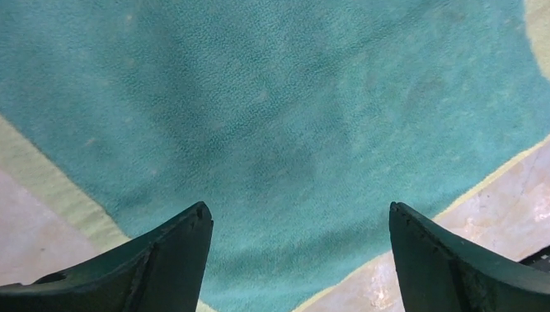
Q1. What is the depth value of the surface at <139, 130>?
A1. roughly 15.8 cm

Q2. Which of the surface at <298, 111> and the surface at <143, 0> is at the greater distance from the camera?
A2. the surface at <298, 111>

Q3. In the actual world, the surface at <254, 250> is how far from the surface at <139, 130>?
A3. roughly 8.8 cm

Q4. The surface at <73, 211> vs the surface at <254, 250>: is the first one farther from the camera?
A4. no

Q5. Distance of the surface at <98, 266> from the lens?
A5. roughly 8.5 cm

